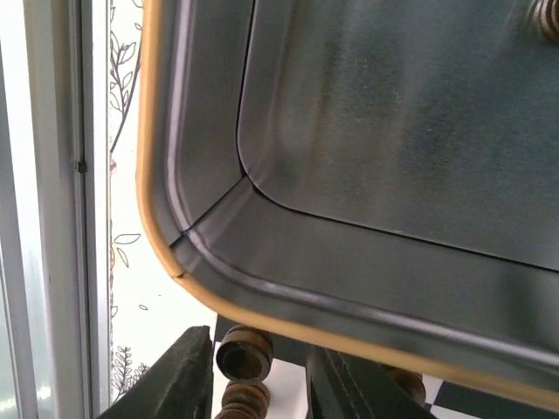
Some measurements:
lens-to-spot at pixel 307,60 distance (cm): 9
3D dist the spot at pixel 474,343 to the spot at pixel 193,373 (cm): 5
range offset the spot at pixel 90,172 behind the spot at pixel 262,220 (cm): 3
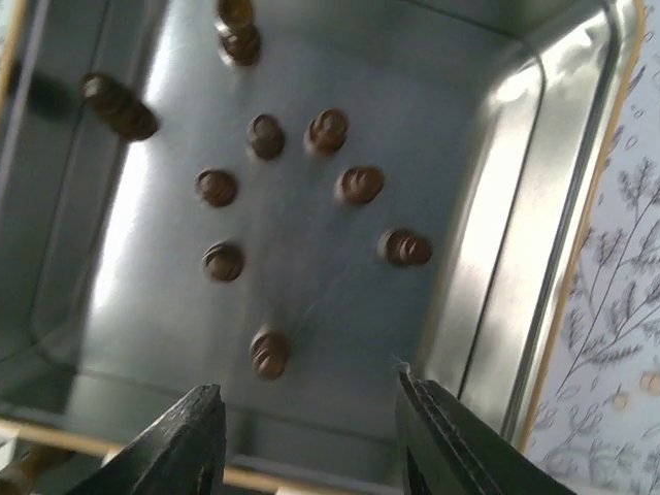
lens-to-spot at pixel 109,288 distance (cm): 18
3D dist the spot at pixel 109,288 to the spot at pixel 366,157 (cm): 12
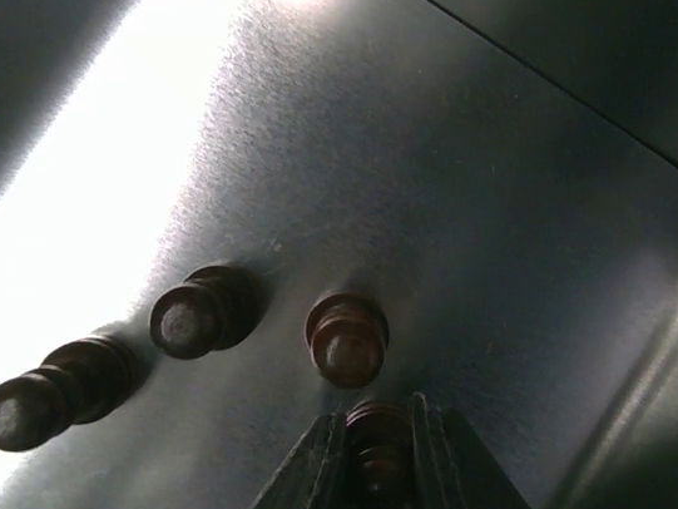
lens-to-spot at pixel 394,335 distance (cm): 11
3D dist the spot at pixel 11,467 to the spot at pixel 394,335 (cm): 8
